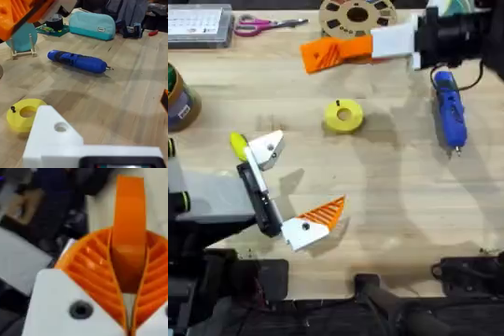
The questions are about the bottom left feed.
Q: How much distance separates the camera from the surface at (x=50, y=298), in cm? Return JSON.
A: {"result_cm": 15.1}
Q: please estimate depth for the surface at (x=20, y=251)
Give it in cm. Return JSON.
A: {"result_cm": 41.1}
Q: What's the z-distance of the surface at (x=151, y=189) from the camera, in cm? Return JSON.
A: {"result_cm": 68.7}
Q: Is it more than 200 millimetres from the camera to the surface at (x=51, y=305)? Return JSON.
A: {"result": false}
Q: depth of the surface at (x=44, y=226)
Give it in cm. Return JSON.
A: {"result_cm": 117.6}
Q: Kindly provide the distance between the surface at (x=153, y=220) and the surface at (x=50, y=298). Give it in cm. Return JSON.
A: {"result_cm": 50.9}
